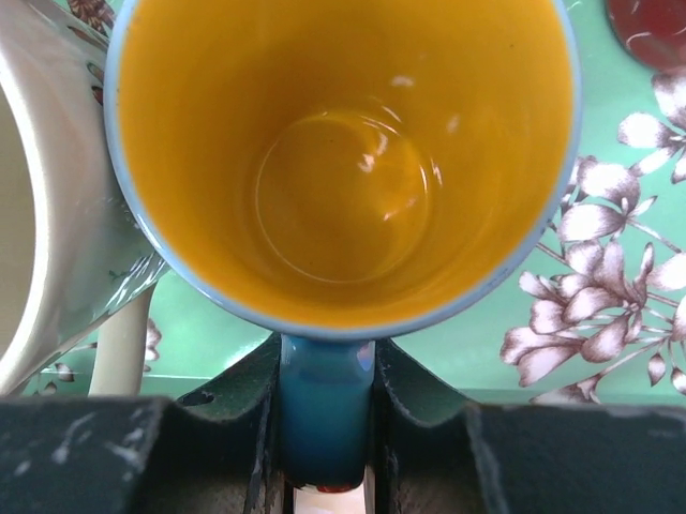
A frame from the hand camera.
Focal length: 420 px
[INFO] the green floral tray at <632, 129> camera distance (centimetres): 18.9
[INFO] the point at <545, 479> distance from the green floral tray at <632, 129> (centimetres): 21.1
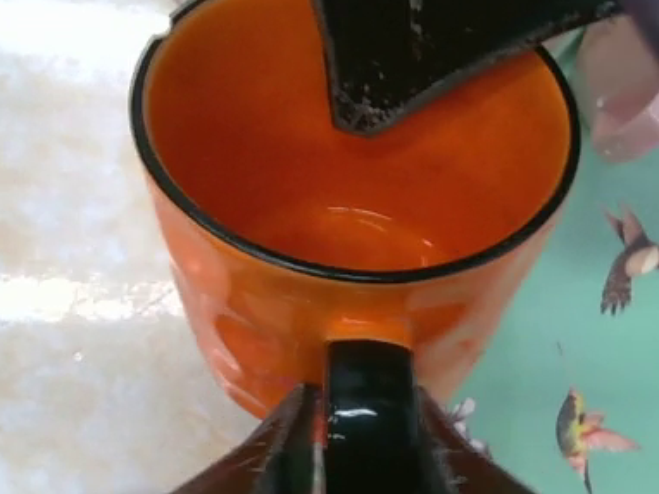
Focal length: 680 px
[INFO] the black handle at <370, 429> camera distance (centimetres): 11.9
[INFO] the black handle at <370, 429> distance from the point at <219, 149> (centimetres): 8.7
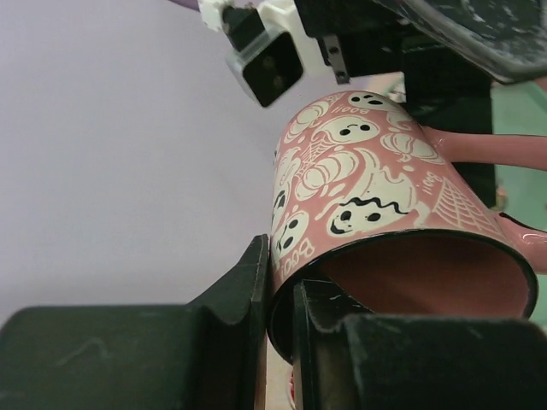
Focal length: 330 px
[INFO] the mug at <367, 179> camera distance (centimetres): 10.8
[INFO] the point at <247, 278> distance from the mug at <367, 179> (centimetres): 4.9
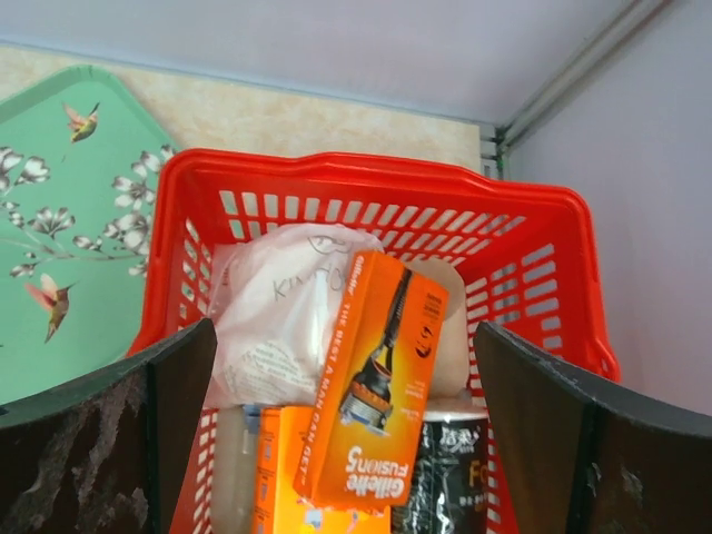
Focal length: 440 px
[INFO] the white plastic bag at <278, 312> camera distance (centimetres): 31.8
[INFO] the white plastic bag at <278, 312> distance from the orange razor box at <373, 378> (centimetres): 8.3
